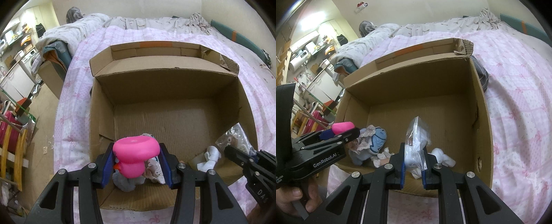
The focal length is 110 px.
Q: For this image, determine the depth of the white soft toy at (442, 157).
A: The depth is 166 mm.
Q: Measured from the camera, is the point at (371, 122) farther than the point at (487, 147)?
A: Yes.
Q: what is distance of the point at (346, 68) to the camera
A: Somewhere near 424 mm.
Q: Is the gap between the camera and the point at (439, 167) smaller than 50 mm?
A: No.
Q: Is the point at (452, 158) more remote from the camera than the point at (400, 105)?
A: No.
Q: depth from camera for the point at (378, 133)
A: It's roughly 222 mm from the lens.
Q: The point at (371, 122) to the white soft toy at (442, 157), how far?
A: approx 214 mm
